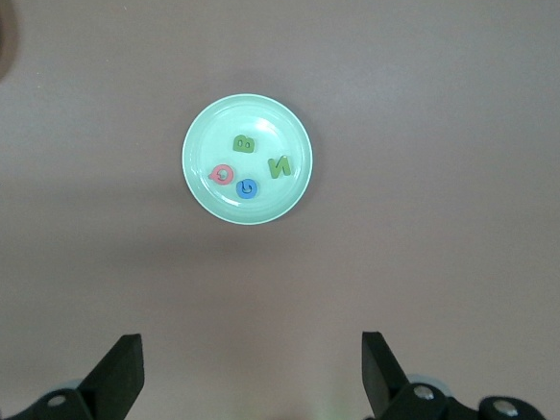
<question>How far does the mint green plate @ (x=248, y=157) sit from the gripper fingertips?
a. 1350 mm
b. 444 mm
c. 643 mm
d. 932 mm</question>
<answer>b.</answer>
